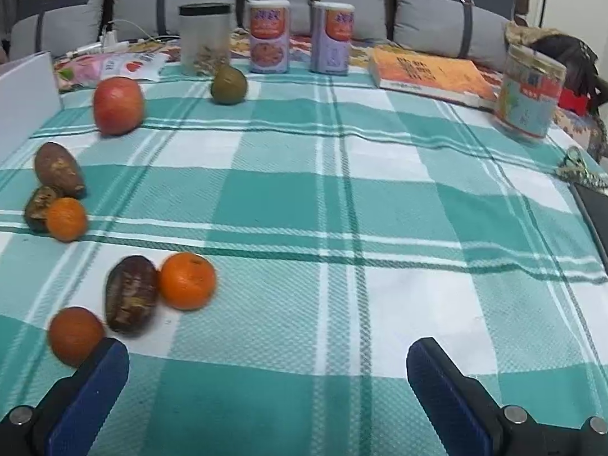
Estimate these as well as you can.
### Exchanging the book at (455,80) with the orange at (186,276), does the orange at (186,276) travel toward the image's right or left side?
right

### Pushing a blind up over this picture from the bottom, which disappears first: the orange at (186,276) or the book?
the orange

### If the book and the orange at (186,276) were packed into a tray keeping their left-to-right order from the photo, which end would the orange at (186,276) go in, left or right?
left

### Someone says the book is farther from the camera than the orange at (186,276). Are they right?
yes

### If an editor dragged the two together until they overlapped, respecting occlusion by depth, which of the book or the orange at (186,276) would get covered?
the book

